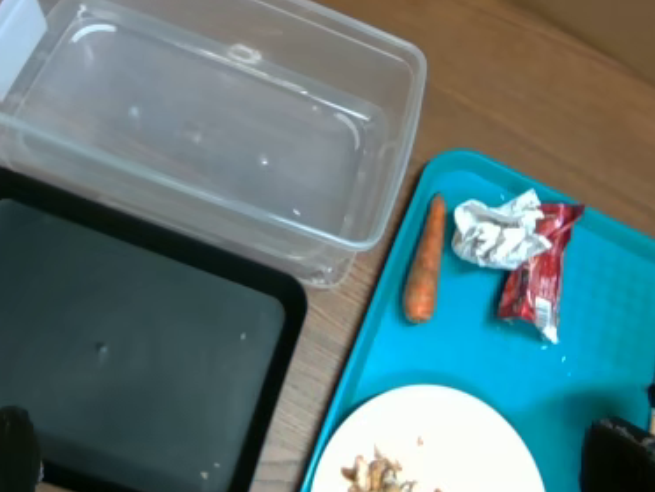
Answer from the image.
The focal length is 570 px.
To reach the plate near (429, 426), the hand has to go right.
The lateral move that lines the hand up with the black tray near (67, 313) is 18.4 cm to the left.
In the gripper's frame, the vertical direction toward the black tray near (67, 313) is down.
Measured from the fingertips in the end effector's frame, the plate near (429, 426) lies 9.2 cm to the right, 26.1 cm down and 27.1 cm forward.
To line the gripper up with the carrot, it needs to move 9.0 cm to the right.
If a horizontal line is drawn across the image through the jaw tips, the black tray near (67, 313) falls above it.
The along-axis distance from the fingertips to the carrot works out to 33.7 cm.
